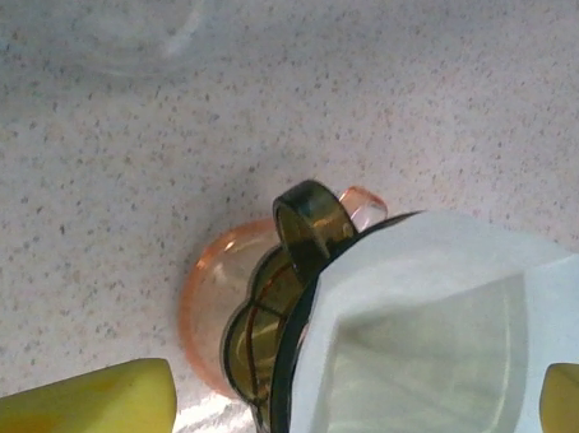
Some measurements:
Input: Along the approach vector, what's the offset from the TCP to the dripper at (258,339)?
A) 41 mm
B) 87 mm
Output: B
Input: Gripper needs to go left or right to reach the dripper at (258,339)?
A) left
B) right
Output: A
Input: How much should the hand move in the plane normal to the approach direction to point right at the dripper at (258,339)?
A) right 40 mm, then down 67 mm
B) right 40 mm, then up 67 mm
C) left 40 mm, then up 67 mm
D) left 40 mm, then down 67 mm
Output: D
